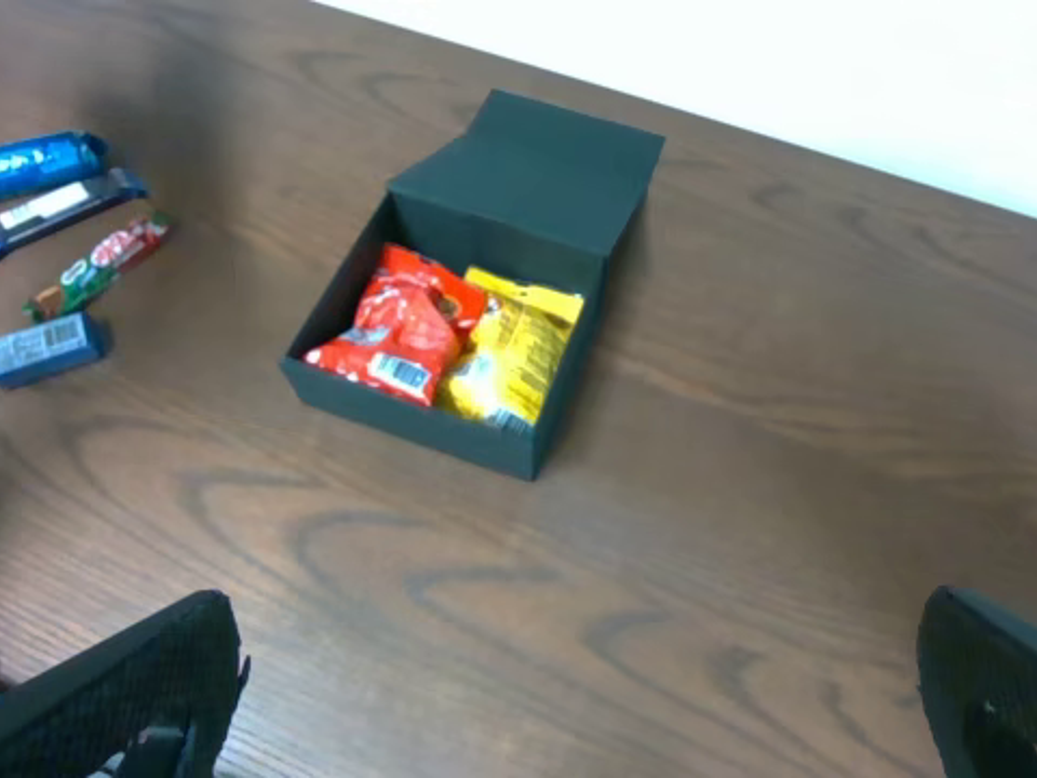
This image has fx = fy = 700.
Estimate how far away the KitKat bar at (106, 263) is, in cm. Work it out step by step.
Physical span ~ 14.1 cm
Edge pixels: (36, 321), (165, 215)
Span in the image = sqrt((165 - 36)**2 + (321 - 215)**2) = 167 px
Distance = focal length * physical span / span in the image = 700 * 14.1 / 167 = 59.1 cm
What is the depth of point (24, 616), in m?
0.49
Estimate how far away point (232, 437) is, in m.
0.56
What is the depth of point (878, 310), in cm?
66.6
